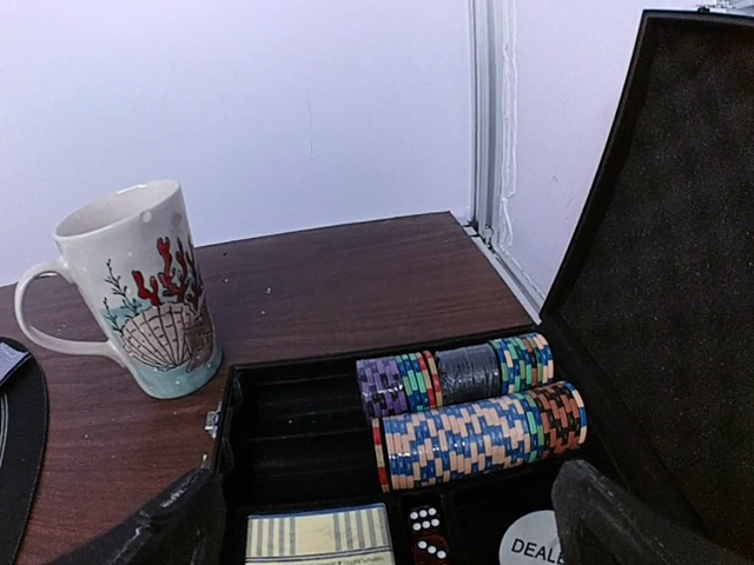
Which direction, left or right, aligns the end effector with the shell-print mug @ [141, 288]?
left
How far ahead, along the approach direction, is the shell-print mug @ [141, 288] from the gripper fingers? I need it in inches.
4.9
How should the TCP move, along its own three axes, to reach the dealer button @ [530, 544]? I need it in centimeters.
right 6.8, down 8.8, forward 2.7
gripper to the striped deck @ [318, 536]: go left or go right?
left
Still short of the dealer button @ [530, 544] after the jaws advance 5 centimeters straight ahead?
no
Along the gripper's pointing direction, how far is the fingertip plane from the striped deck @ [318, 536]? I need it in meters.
0.030
